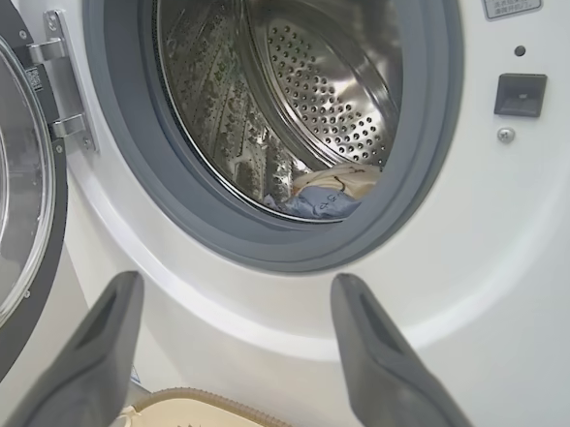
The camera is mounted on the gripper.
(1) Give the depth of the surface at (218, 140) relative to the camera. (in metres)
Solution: Somewhere near 0.616 metres.
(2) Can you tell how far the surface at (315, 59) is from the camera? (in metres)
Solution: Somewhere near 0.647 metres.
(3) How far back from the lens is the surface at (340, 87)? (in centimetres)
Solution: Estimated at 65.3 centimetres.
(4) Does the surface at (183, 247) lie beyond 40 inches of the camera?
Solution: No.
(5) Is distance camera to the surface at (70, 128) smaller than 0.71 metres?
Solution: Yes.
